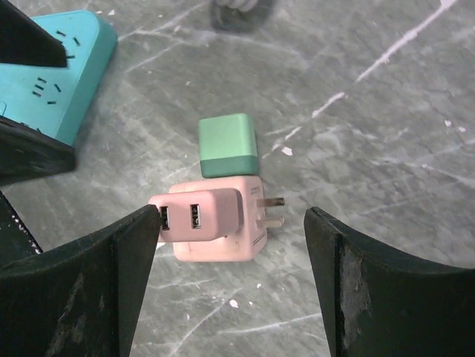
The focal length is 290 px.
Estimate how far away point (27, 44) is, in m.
0.17
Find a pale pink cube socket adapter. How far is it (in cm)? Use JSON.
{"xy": [223, 245], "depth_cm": 18.8}
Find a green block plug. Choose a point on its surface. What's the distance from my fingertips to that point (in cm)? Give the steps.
Where the fingertips would meet: at (237, 209), depth ≈ 14.9 cm
Green block plug: at (228, 145), depth ≈ 21.7 cm
Ahead = object depth - fingertip depth = 21.7 - 14.9 = 6.8 cm
Right of the fingertips ≈ -0.8 cm
Down from the fingertips ≈ -4.0 cm
Straight-line distance = √(ahead² + right² + down²) = √(6.8² + (-0.8)² + (-4.0)²) = 7.9 cm
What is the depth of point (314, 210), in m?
0.14
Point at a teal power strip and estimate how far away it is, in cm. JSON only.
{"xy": [74, 85], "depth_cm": 24.4}
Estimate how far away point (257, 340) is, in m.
0.26
